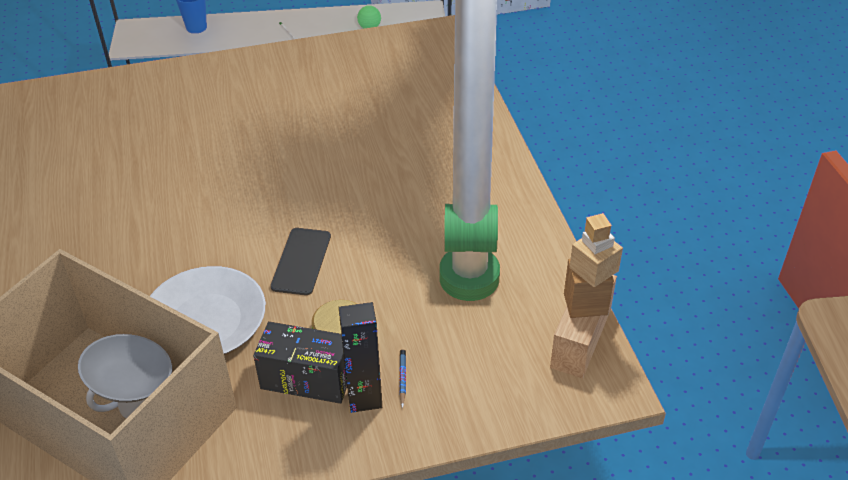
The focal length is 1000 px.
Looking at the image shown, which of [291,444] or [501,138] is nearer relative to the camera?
[291,444]

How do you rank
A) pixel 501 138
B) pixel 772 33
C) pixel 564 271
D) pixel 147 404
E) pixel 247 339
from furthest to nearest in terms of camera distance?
pixel 772 33 → pixel 501 138 → pixel 564 271 → pixel 247 339 → pixel 147 404

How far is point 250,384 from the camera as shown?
1.481m

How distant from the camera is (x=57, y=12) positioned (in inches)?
131.88

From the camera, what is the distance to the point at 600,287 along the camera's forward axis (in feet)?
4.657

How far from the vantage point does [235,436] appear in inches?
55.75

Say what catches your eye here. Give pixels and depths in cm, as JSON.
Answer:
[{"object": "block", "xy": [586, 295], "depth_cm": 142.9}, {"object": "box", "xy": [361, 356], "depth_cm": 135.5}]

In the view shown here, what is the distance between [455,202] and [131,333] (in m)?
0.519

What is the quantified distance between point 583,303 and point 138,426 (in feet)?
2.079

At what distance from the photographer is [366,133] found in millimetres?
1896

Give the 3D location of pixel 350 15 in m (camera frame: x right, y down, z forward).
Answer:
(-0.201, -0.614, 2.730)

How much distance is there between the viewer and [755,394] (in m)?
2.207

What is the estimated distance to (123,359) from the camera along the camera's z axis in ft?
4.542

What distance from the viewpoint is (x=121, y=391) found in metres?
1.342

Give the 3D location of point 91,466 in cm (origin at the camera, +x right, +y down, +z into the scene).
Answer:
(-44.1, 30.0, 132.3)

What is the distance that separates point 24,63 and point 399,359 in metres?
2.166

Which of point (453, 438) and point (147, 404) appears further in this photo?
point (453, 438)

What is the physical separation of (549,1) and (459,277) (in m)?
1.968
